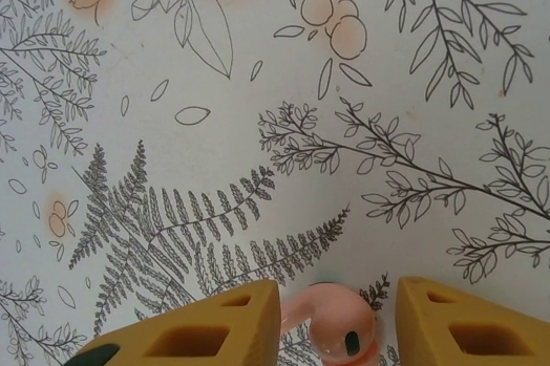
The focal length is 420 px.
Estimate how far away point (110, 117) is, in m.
0.13
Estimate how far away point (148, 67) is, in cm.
11.9
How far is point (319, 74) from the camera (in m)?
0.10
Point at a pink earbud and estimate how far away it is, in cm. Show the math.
Location: (342, 327)
Edges: (298, 294), (377, 365)
Size in pixels = sqrt((377 - 298)^2 + (365 - 294)^2) = 106 px
Physical size: about 2.4 cm
Depth = focal length * physical size / size in pixels = 420 * 2.4 / 106 = 9.5 cm
